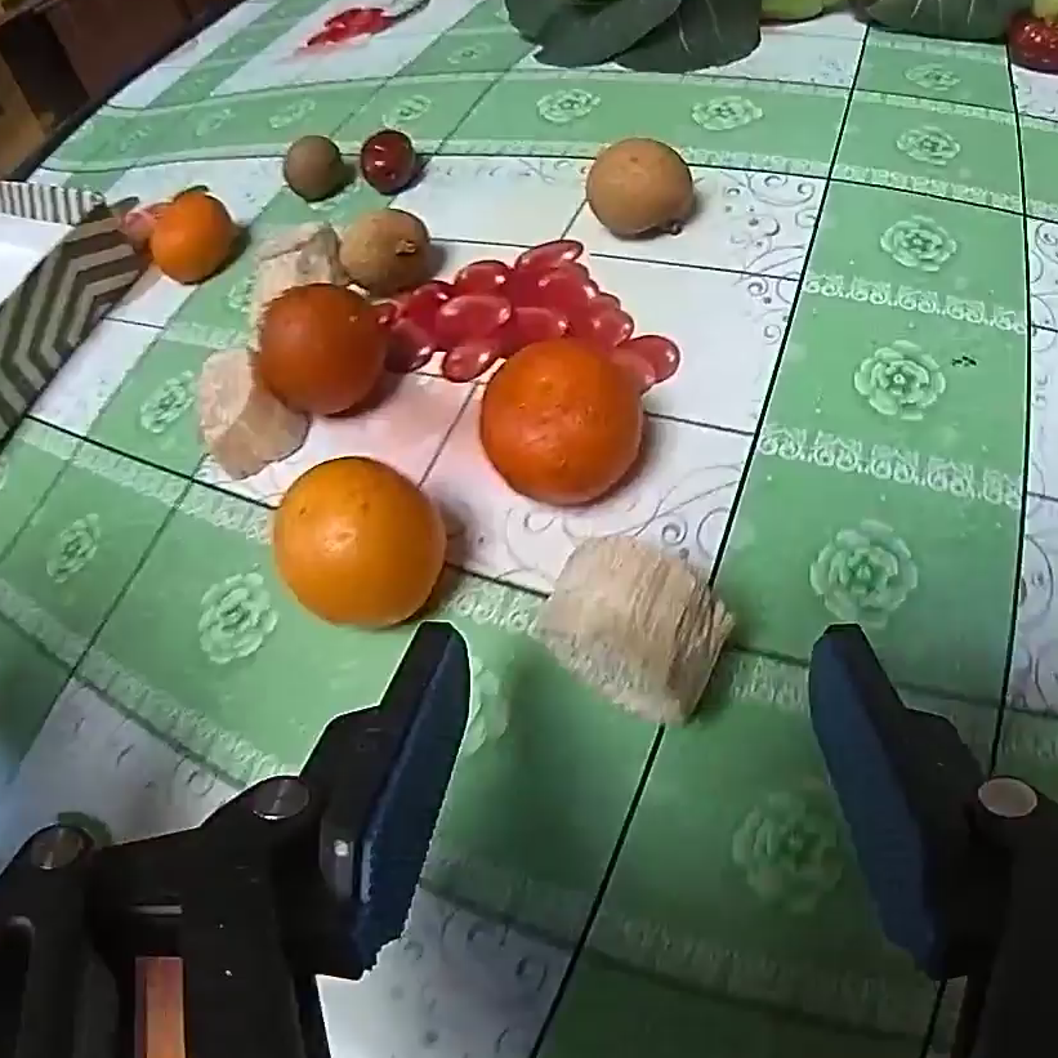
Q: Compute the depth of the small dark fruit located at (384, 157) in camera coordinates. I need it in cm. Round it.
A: Roughly 24 centimetres.
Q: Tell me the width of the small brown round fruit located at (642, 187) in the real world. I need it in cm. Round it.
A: Roughly 3 centimetres.
